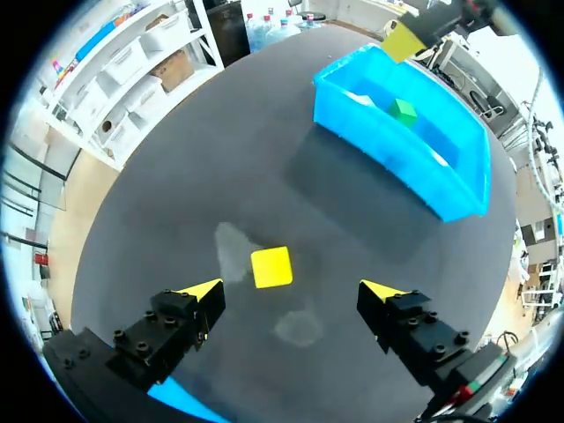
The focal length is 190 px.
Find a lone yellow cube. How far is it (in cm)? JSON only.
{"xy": [270, 267], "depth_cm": 15.0}
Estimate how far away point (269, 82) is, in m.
0.237
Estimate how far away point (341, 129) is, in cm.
19.2
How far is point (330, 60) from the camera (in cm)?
25.6
